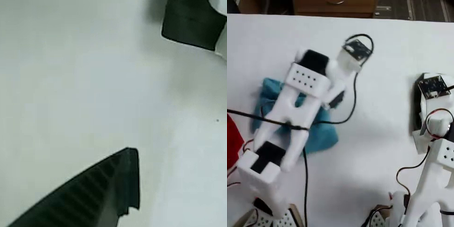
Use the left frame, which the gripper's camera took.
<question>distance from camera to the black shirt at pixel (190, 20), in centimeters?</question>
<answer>18.7cm.</answer>
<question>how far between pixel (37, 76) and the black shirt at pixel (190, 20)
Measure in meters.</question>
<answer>0.079m.</answer>
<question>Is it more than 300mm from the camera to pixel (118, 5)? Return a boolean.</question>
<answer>False</answer>
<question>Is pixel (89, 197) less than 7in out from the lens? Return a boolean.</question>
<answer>True</answer>
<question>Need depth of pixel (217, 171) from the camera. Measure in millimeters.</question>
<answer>220mm.</answer>
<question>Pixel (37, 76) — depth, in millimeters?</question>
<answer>208mm.</answer>
